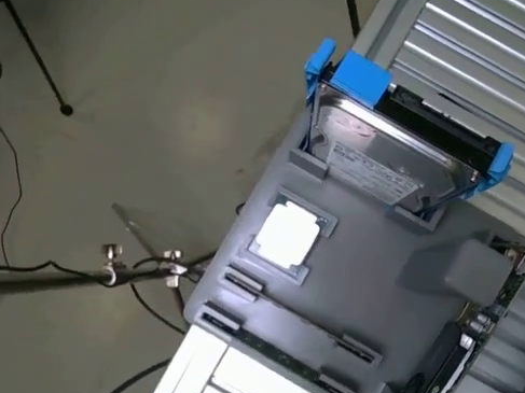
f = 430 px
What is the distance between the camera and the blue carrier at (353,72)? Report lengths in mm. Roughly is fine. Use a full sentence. From where the picture was taken, the blue carrier at (353,72) is about 210 mm away.
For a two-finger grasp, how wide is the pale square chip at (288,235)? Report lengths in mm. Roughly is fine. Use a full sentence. The pale square chip at (288,235) is roughly 42 mm across.
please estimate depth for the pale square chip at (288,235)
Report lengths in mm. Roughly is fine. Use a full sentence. From the lens, the pale square chip at (288,235) is about 348 mm away.
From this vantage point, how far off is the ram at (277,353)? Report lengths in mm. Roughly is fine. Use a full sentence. The distance from the camera to the ram at (277,353) is 348 mm.
